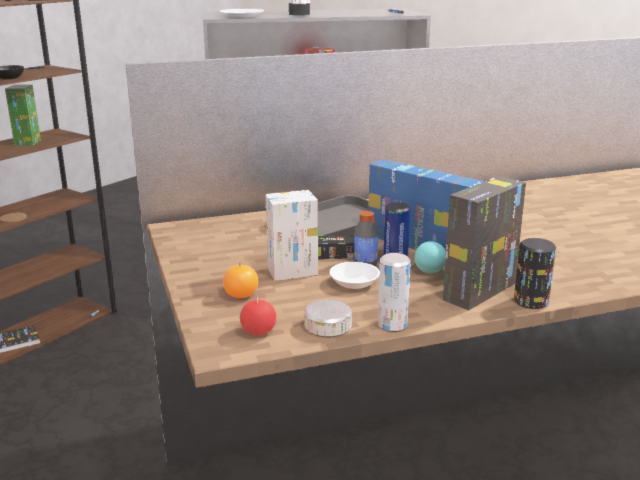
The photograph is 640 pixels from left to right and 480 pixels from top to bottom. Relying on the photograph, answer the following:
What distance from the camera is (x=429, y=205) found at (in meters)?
1.59

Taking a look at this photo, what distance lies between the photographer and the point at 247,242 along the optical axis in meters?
1.69

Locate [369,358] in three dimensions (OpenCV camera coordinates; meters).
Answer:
(0.149, 0.357, 2.203)

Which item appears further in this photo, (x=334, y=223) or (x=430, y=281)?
(x=334, y=223)

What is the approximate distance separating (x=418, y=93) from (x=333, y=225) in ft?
1.47

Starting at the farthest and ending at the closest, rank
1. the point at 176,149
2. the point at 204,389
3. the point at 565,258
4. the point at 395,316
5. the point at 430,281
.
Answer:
the point at 204,389, the point at 176,149, the point at 565,258, the point at 430,281, the point at 395,316

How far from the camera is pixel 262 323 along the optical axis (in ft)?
4.14

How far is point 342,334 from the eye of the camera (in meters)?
1.29

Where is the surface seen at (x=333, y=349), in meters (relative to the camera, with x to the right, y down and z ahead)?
(0.023, 0.188, 1.253)

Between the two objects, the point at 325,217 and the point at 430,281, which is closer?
the point at 430,281

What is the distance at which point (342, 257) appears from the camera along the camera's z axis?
1.60 metres

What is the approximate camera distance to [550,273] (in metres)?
1.36

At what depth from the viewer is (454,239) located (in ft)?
4.45

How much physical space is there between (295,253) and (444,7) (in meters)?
3.16

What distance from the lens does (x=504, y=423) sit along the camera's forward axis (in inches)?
90.21

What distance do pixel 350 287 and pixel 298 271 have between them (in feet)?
0.41

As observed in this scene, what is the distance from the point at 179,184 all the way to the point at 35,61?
259.3 cm
